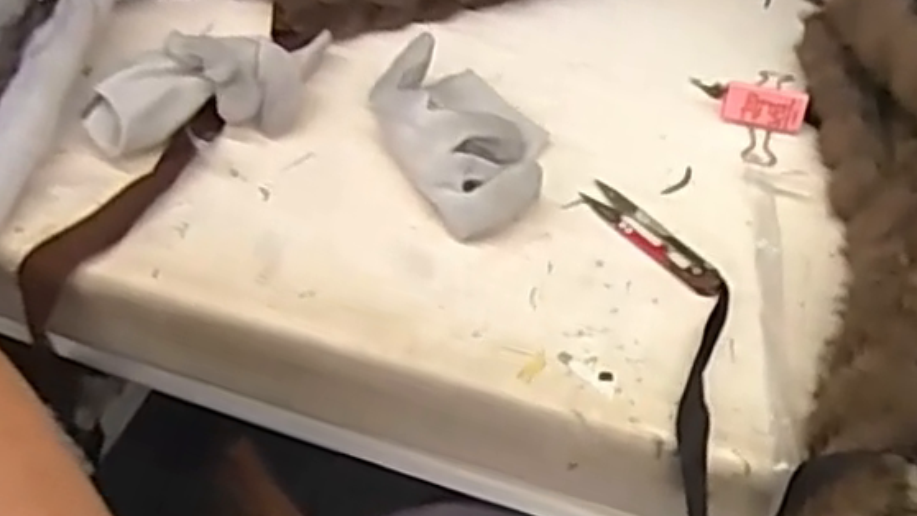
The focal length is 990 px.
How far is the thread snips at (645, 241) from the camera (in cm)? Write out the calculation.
Edges: (581, 193), (713, 297)
Actual size ≈ 9.5 cm
Apparent size = sqrt((713 - 581)^2 + (297 - 193)^2) = 168 px
Distance from the camera = focal length * actual size / apparent size = 990 * 9.5 / 168 = 56.0 cm
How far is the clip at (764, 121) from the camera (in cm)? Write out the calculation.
Edges: (719, 113), (807, 113)
Actual size ≈ 5.6 cm
Apparent size = 807 - 719 = 88 px
Distance from the camera = focal length * actual size / apparent size = 990 * 5.6 / 88 = 63.0 cm
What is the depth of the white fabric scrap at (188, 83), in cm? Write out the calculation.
Edges: (93, 98), (318, 65)
Actual size ≈ 13.7 cm
Apparent size = sqrt((318 - 93)^2 + (98 - 65)^2) = 227 px
Distance from the camera = focal length * actual size / apparent size = 990 * 13.7 / 227 = 59.7 cm
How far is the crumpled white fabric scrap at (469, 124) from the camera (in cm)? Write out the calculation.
Edges: (376, 81), (528, 209)
Actual size ≈ 11.8 cm
Apparent size = sqrt((528 - 376)^2 + (209 - 81)^2) = 199 px
Distance from the camera = focal length * actual size / apparent size = 990 * 11.8 / 199 = 58.7 cm
